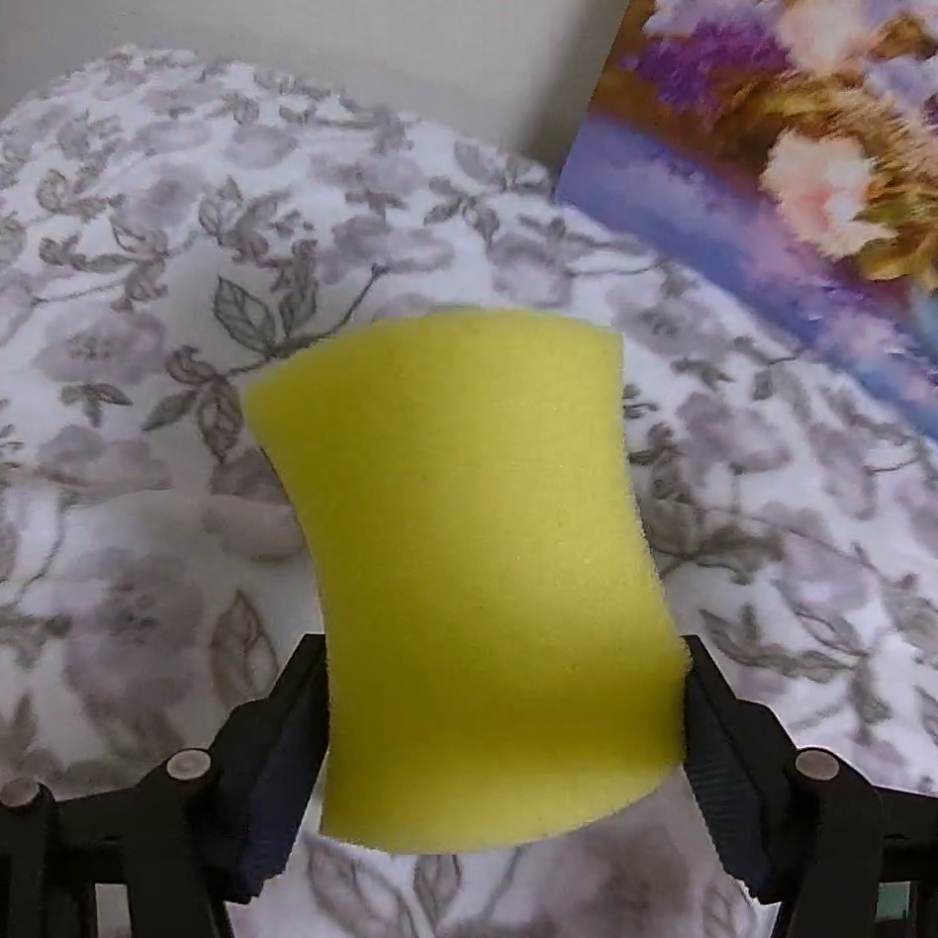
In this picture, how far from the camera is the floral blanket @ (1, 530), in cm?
19.4 cm
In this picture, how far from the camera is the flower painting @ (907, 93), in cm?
22.2 cm
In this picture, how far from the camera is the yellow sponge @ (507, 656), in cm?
9.3 cm
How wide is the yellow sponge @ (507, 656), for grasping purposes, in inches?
2.4 in
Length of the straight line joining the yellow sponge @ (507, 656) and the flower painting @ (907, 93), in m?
0.356 m
